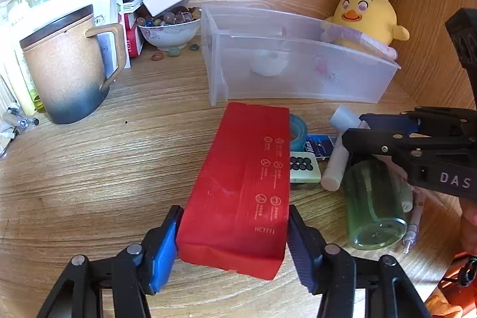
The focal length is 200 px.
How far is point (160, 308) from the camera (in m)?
0.086
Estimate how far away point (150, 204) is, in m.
0.128
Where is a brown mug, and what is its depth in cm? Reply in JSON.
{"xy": [67, 80], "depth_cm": 13.4}
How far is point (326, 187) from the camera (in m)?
0.134
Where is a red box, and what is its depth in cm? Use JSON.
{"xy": [234, 218], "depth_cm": 9.9}
